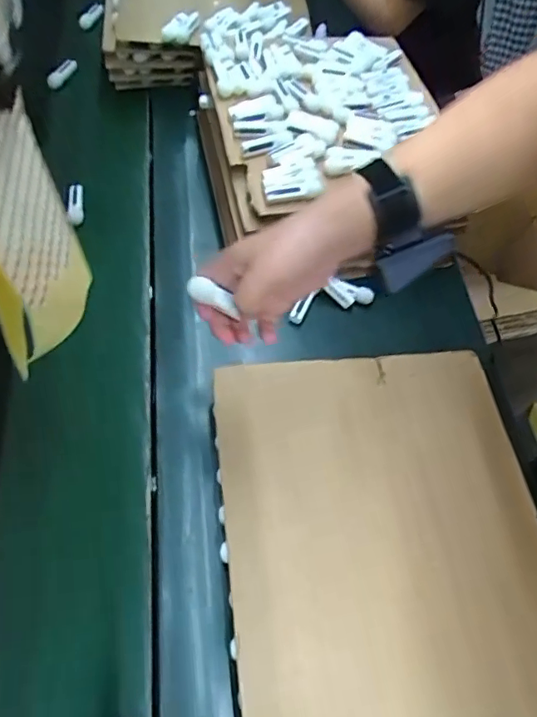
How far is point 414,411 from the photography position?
1.788 feet

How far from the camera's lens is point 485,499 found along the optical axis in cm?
53.6

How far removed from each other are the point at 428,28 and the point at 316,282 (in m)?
0.733

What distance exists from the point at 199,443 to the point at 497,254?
0.684 meters

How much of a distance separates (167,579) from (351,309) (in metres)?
0.372

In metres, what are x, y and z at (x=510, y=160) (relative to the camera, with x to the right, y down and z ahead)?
(0.181, -0.148, 0.391)

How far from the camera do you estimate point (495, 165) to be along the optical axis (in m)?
0.392

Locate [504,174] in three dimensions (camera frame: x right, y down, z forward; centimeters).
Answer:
(18.0, -14.0, 39.7)

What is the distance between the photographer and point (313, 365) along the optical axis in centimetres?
55.2

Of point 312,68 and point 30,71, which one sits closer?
point 312,68

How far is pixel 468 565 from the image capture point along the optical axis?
0.526 m

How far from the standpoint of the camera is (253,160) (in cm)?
61.8

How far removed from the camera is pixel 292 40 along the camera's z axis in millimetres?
734

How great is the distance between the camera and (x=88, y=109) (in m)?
1.042

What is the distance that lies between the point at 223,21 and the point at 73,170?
55.1cm

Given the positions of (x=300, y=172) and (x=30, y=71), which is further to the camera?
(x=30, y=71)

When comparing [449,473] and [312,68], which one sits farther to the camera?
[312,68]

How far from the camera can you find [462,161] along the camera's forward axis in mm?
388

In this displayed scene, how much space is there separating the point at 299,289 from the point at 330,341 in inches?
9.95

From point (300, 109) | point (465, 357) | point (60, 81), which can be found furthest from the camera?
point (60, 81)

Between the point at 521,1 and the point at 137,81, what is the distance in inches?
57.61

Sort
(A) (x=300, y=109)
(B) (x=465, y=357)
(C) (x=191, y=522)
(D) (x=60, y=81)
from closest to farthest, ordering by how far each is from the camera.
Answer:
(C) (x=191, y=522) → (B) (x=465, y=357) → (A) (x=300, y=109) → (D) (x=60, y=81)

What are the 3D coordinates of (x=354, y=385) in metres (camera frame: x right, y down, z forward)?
(0.090, 0.028, 0.547)
